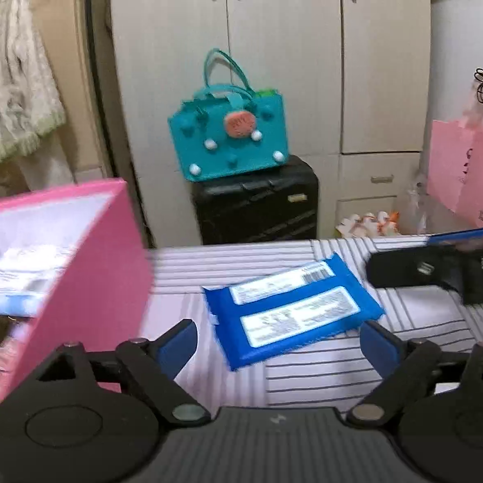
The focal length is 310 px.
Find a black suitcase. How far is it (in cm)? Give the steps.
Location: (273, 204)
Opposite edges: (193, 203), (318, 196)
Span in pixels = √((318 - 193)² + (203 - 196)²) = 125 px
True span ≈ 34.5 cm
Distance = focal length × true span / span in pixels = 310 × 34.5 / 125 = 85.6 cm
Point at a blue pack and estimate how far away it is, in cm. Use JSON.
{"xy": [268, 317], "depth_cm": 23.8}
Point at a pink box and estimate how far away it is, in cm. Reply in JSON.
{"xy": [95, 303], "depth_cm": 16.9}
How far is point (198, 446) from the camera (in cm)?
4.6
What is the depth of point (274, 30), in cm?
73.4
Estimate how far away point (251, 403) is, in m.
0.19
